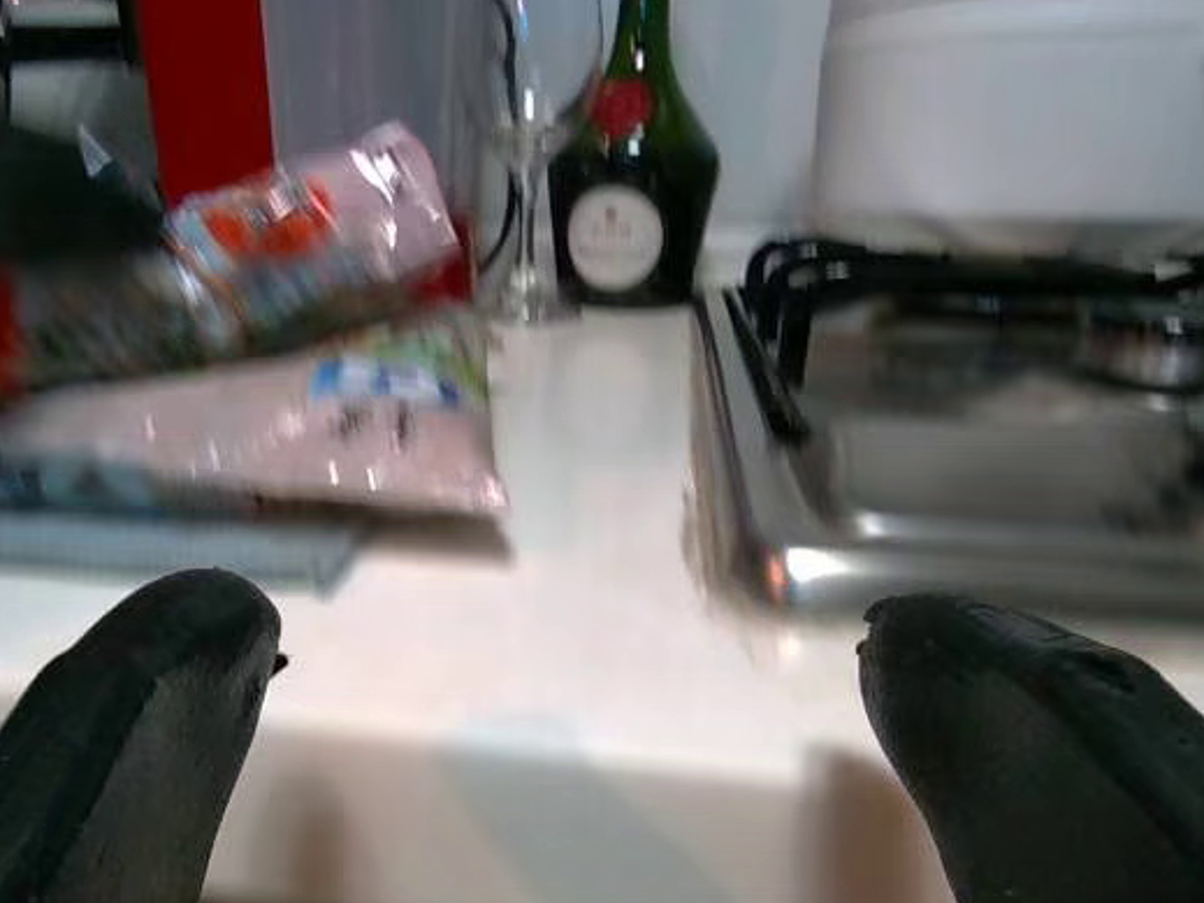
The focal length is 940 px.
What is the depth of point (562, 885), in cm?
13.3
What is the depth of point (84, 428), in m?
0.192
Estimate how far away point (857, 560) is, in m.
0.162
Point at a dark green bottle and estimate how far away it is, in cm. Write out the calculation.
Position in the image: (634, 182)
Endpoints: (569, 146), (713, 146)
Size in the image = 713 - 569 = 144 px
Physical size ~ 8.3 cm
Distance from the camera = focal length * physical size / size in the image = 940 * 8.3 / 144 = 54.2 cm
